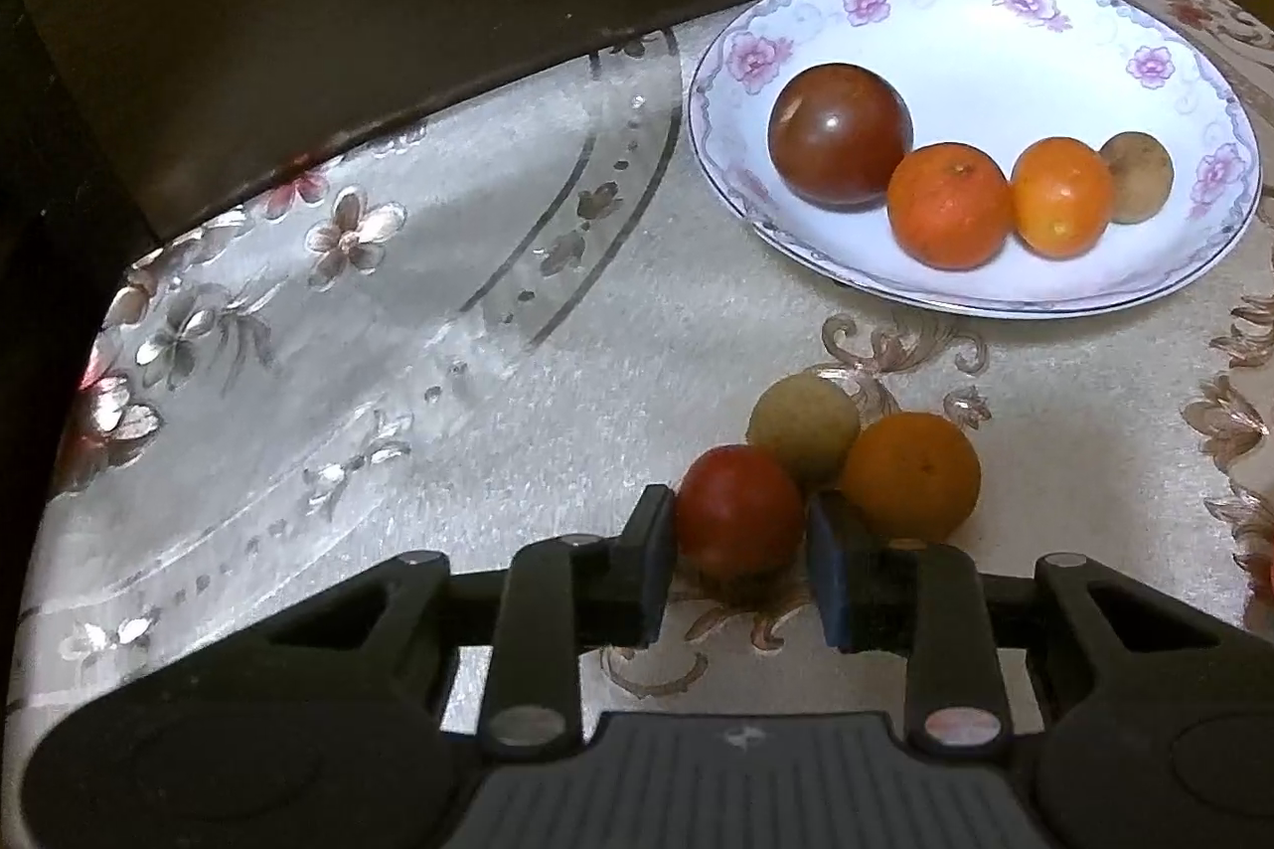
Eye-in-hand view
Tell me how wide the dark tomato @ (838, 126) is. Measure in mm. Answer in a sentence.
The estimated width of the dark tomato @ (838, 126) is 38 millimeters.
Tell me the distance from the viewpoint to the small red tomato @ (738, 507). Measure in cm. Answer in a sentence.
The small red tomato @ (738, 507) is at a depth of 14 centimeters.
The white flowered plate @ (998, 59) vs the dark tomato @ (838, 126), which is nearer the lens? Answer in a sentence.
Of the white flowered plate @ (998, 59) and the dark tomato @ (838, 126), the camera is closer to the dark tomato.
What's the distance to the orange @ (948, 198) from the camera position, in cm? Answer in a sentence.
The camera sees the orange @ (948, 198) at a depth of 18 centimeters.
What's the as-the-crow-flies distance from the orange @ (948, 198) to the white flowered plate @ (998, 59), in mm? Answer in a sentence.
The vector from the orange @ (948, 198) to the white flowered plate @ (998, 59) has a length of 107 millimeters.
